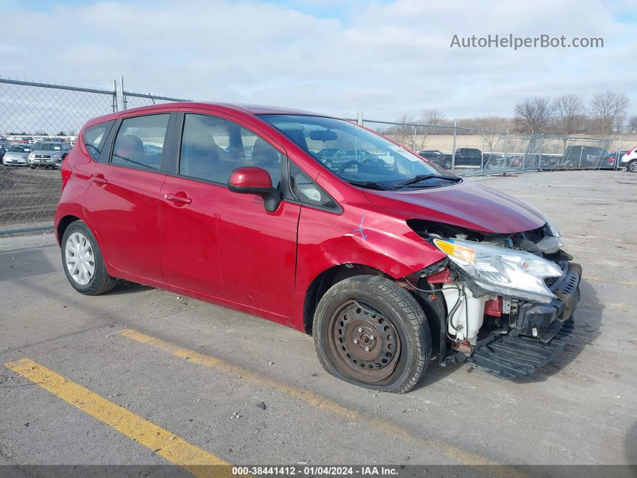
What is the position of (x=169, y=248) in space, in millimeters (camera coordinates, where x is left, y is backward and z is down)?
(1164, -4066, 70)

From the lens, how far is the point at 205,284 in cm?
393

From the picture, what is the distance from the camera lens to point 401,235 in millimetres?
3010

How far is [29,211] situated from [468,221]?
11.9m

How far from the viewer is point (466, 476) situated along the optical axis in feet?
7.99

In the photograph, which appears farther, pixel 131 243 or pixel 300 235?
pixel 131 243

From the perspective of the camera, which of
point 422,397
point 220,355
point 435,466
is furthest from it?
point 220,355

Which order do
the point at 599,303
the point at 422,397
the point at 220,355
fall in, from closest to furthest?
the point at 422,397, the point at 220,355, the point at 599,303

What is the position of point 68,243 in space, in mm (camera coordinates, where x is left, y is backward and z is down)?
(2426, -5055, 47)

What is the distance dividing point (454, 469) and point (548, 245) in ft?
5.69

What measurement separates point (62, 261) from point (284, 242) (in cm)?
288

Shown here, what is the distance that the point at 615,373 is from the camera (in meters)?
3.50

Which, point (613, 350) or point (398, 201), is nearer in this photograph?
point (398, 201)

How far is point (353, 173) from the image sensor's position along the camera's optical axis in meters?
3.56

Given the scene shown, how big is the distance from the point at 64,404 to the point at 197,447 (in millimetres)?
977

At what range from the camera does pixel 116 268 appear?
15.2ft

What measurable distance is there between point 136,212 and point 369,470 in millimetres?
2789

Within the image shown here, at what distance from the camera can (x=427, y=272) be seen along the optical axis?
118 inches

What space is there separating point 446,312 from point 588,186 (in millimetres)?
16722

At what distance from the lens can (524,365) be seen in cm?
299

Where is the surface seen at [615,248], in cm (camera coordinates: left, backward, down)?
(-412, -723, 12)

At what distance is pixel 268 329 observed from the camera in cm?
429
